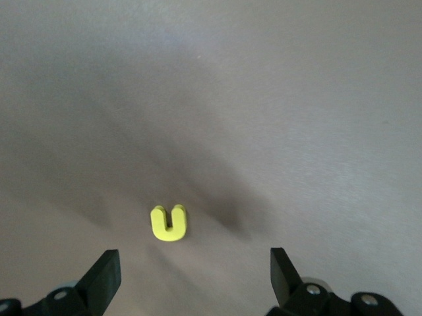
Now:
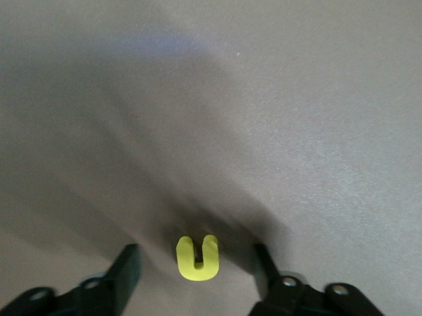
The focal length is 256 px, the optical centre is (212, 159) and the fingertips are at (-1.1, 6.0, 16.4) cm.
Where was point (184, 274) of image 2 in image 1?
[157, 234]
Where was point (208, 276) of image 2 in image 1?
[176, 237]
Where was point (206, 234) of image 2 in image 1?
[177, 203]
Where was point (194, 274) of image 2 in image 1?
[165, 235]
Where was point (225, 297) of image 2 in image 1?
[192, 256]
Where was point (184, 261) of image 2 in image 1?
[157, 224]
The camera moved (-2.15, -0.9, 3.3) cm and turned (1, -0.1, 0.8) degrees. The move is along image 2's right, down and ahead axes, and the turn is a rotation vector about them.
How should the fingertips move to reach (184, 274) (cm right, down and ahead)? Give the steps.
In image 1: (157, 234)
Lens distortion: small
With the camera's turn undone = (157, 234) rotated by (-1, 0.1, -0.8) degrees = (158, 240)
Parallax in y = 240 - 274 = -34 px
Pixels from centre = 240 - 159 = 81 px
Depth = (focal length × move down - pixels from centre × move ahead) / parallax = (256 × (-0.9) - 81 × 3.3) / (-34) = (-230.4 - 267.3) / (-34) = -497.7 / (-34) = 14.6 cm
Right of the camera = (x - centre x) × depth / focal length = (184 - 212) × 14.6 / 256 = -1.6 cm
Down from the camera = (y - centre y) × depth / focal length = (274 - 159) × 14.6 / 256 = 6.6 cm
Offset = (right, down, depth) - fingertips = (-1.6, 6.6, 14.6) - (-1.1, 6.0, 16.4) = (-0.5, 0.6, -1.8) cm
Between the fingers? yes
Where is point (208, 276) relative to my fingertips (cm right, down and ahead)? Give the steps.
In image 1: (176, 237)
Lens distortion: small
With the camera's turn undone = (176, 237) rotated by (-1, 0.1, -0.8) degrees = (177, 242)
Parallax in y = 242 - 276 = -34 px
Pixels from centre = 242 - 159 = 83 px
Depth = (focal length × move down - pixels from centre × move ahead) / parallax = (256 × (-0.9) - 83 × 3.3) / (-34) = (-230.4 - 273.9) / (-34) = -504.3 / (-34) = 14.8 cm
Right of the camera ≈ -0.3 cm
Down from the camera ≈ 6.9 cm
Offset = (right, down, depth) - fingertips = (-0.3, 6.9, 14.8) - (-1.1, 6.0, 16.4) = (0.8, 0.9, -1.6) cm
Between the fingers? yes
